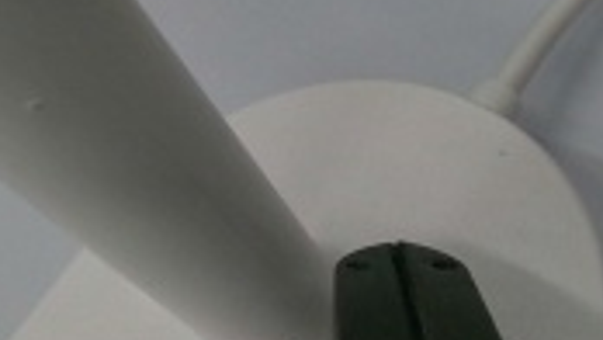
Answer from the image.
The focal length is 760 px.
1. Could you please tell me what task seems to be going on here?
Reaching toward a white stand
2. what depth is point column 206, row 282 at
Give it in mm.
91 mm
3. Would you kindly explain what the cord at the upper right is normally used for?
It is normally used to carry electrical power to a device.
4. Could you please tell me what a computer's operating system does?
It manages the computer's hardware and lets other programs run on it.
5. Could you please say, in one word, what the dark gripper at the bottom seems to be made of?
Plastic
